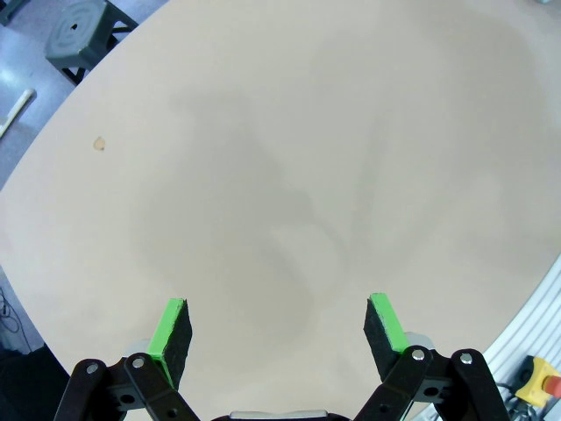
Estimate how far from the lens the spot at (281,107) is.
324mm.
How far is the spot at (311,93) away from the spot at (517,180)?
268mm.
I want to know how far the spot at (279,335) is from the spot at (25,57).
1979mm.
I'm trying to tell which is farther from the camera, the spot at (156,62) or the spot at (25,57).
The spot at (25,57).
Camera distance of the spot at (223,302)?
319mm.
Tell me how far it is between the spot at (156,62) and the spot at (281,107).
167mm.
